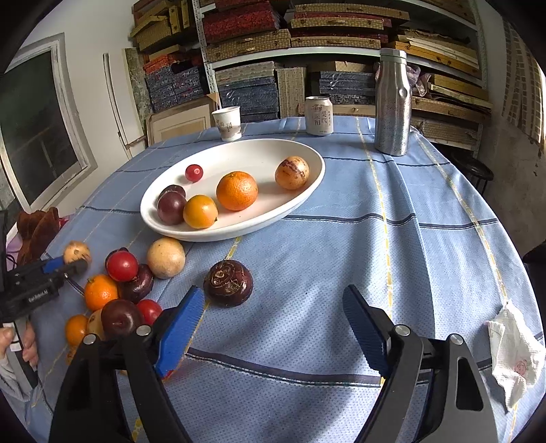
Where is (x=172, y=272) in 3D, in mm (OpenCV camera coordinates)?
(-98, 38, 183)

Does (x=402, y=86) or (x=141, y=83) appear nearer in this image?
(x=402, y=86)

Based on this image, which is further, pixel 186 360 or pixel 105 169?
pixel 105 169

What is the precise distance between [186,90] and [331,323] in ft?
5.529

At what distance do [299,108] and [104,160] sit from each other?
1.380m

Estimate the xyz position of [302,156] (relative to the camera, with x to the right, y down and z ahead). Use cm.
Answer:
(4.2, -11.5, 30.1)

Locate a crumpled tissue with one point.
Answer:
(515,358)

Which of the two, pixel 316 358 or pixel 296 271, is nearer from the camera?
pixel 316 358

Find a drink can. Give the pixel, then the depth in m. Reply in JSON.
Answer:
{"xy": [318, 115], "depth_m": 0.403}

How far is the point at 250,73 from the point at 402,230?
135.3 cm

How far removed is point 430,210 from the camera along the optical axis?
21.5 centimetres

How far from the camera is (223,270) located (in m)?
0.166

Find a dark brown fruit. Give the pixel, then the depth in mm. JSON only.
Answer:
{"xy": [228, 283], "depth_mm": 157}

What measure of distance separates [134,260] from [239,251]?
10.7 cm

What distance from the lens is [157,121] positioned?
4.058 ft

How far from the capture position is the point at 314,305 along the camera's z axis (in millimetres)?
156

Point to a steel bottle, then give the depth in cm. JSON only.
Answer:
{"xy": [392, 102], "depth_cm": 27.7}

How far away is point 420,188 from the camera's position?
9.86 inches

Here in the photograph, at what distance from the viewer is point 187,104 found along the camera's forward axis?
1196mm

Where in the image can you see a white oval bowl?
[267, 205]

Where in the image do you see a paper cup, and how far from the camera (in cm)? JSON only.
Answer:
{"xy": [228, 123], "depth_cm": 46.3}

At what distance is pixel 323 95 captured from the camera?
1055 mm

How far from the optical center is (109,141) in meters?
1.038
